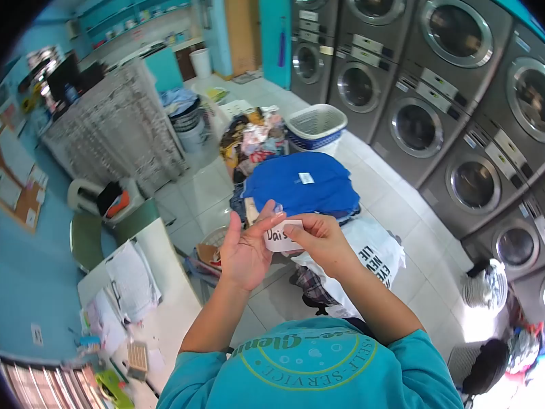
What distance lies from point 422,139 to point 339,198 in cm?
116.3

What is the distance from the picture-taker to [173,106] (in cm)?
168.5

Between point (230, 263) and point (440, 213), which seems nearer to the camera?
point (230, 263)

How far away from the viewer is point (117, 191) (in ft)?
4.78

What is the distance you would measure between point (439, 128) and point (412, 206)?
2.569 ft

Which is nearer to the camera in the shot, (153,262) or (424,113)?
(153,262)

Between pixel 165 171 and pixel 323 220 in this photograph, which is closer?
pixel 323 220

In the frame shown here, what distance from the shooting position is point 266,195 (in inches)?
41.25

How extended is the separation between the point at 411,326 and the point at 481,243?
6.067 feet

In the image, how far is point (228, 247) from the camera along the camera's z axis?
300mm

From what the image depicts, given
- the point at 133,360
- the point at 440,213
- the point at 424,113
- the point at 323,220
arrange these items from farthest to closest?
the point at 440,213, the point at 424,113, the point at 133,360, the point at 323,220

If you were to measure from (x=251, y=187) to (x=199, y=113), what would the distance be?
51.06 inches

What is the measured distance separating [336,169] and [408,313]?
101.6cm

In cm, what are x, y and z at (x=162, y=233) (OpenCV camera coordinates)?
(-49.1, 12.1, 82.9)

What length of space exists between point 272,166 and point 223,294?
3.095ft

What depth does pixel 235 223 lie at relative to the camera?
0.31 meters

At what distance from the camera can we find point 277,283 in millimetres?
1430

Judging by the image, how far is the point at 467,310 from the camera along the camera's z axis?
1.04 m

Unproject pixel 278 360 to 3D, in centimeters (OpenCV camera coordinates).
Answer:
(0.4, 21.2, 22.9)

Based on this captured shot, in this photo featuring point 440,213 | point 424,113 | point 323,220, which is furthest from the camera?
point 440,213

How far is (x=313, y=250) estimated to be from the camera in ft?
0.91

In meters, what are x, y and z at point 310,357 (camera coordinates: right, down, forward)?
(0.050, 0.210, 0.228)

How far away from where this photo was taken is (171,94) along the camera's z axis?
1613mm
